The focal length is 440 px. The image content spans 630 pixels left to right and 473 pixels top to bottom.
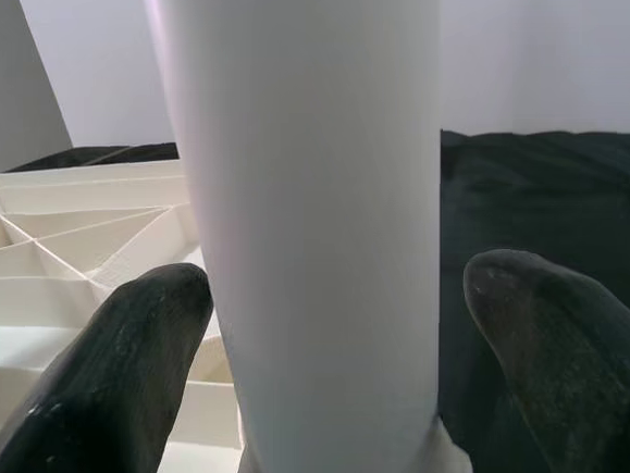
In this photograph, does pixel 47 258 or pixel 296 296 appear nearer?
pixel 296 296

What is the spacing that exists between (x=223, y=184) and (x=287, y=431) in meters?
0.044

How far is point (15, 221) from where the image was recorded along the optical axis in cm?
40.6

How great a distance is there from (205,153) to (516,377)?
0.227ft

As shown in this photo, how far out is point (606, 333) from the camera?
2.46 inches

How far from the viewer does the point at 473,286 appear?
9.9cm

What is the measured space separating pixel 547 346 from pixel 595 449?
0.050ft

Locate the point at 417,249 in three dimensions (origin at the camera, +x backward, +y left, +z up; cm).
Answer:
(-6.7, -1.5, -0.2)

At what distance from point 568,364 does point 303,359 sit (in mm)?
40

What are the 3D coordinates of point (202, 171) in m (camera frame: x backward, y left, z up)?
(-0.062, 0.016, 0.009)

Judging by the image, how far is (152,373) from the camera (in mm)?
69

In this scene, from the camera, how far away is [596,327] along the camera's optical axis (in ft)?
0.209

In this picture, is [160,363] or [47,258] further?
[47,258]

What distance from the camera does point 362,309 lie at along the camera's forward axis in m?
0.065

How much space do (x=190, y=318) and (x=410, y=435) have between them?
0.047m

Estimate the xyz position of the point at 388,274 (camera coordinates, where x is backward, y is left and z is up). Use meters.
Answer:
(-0.065, -0.011, -0.006)

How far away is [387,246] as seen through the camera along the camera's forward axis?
63mm

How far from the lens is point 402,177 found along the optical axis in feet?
0.201

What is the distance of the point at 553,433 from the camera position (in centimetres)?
7.2
